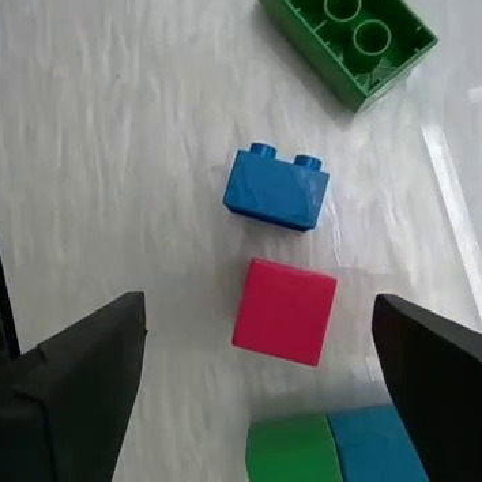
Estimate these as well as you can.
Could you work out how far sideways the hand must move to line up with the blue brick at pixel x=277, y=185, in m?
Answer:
0.007 metres right
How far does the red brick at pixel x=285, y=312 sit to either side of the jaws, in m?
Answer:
0.010 metres right
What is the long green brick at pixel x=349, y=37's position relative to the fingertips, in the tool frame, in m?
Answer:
0.034 metres right, 0.068 metres up, 0.078 metres forward
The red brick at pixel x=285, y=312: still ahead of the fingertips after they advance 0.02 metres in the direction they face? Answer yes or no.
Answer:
yes
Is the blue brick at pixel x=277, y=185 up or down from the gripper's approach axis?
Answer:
up
